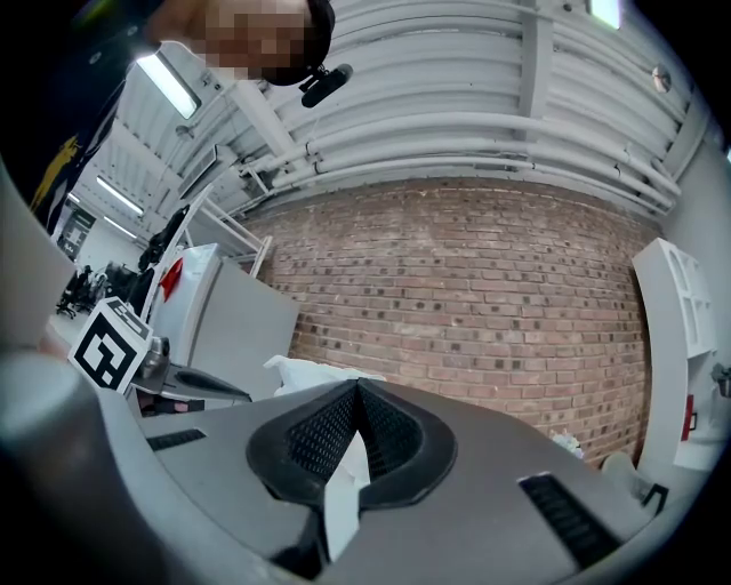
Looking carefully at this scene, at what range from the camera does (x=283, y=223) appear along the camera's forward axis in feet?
4.693

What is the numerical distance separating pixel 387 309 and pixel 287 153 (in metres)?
1.381

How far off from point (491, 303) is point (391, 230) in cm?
70.2

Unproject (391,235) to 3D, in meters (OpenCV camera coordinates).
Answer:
(0.154, -0.342, 1.027)

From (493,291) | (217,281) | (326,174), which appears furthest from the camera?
(326,174)

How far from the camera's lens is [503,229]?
836mm

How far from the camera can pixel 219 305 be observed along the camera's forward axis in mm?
493

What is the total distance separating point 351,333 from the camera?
868 mm

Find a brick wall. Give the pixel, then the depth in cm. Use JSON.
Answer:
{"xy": [480, 287], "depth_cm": 76.5}

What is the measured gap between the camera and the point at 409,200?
110.5cm

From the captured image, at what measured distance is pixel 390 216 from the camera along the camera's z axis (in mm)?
1092

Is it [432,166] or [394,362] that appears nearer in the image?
[394,362]

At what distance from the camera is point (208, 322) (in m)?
0.451

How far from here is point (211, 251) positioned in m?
0.449

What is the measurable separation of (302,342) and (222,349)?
1.511 ft

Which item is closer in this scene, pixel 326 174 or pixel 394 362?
pixel 394 362

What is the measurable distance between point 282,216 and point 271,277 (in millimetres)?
675

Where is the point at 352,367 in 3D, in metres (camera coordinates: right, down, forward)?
(-0.066, 0.367, 0.800)
